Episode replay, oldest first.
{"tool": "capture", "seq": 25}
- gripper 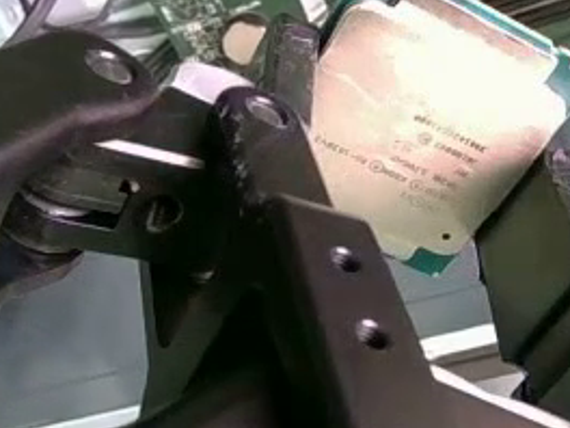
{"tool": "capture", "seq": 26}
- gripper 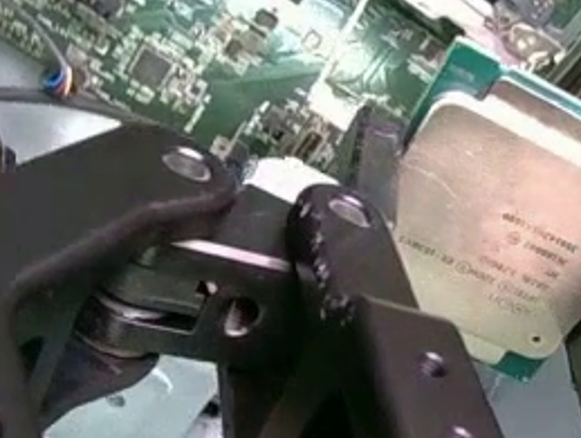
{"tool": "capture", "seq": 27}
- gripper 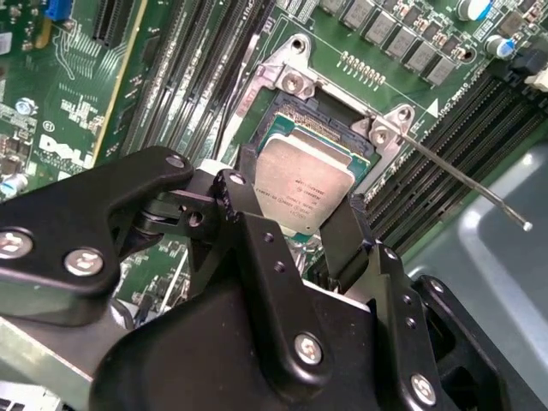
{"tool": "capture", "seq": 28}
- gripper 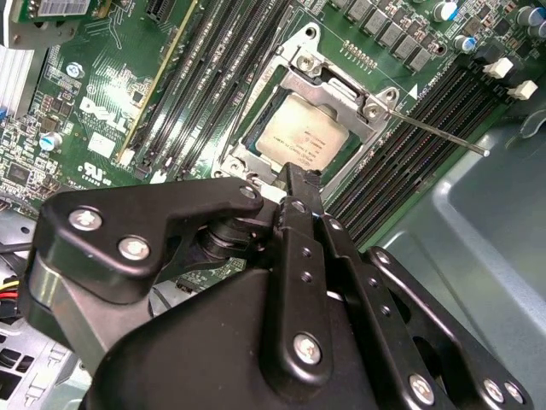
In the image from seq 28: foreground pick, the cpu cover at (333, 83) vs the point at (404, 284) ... the point at (404, 284)
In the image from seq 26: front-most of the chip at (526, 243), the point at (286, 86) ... the chip at (526, 243)
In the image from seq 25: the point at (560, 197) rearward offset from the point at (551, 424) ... 2 inches
